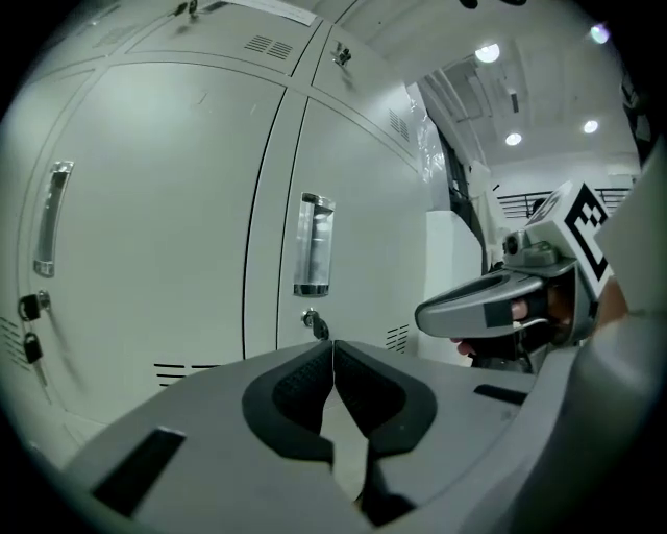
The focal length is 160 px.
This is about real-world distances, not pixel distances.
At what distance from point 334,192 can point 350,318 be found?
156mm

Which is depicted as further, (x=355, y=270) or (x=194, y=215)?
(x=355, y=270)

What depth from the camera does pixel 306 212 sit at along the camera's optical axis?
0.157 metres

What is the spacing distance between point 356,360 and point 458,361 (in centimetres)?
59.9

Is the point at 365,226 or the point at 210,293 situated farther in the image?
the point at 365,226

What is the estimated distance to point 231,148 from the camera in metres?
0.111

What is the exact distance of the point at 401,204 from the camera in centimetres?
25.5

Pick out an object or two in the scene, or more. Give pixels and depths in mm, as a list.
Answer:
- small dark key (316,325): 153 mm

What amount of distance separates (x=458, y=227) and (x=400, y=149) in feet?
0.686

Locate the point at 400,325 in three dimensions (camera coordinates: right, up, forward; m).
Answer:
(0.121, -0.110, 0.261)

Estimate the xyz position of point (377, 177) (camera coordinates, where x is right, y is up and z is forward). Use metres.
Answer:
(0.067, 0.133, 0.219)

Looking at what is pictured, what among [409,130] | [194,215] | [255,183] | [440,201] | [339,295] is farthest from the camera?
[440,201]

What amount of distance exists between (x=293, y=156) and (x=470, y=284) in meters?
0.217

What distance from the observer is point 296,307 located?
154mm

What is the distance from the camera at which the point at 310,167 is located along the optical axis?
0.157m

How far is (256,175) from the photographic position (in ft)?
0.417

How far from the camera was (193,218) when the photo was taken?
10.0cm

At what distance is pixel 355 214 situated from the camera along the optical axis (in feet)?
0.639
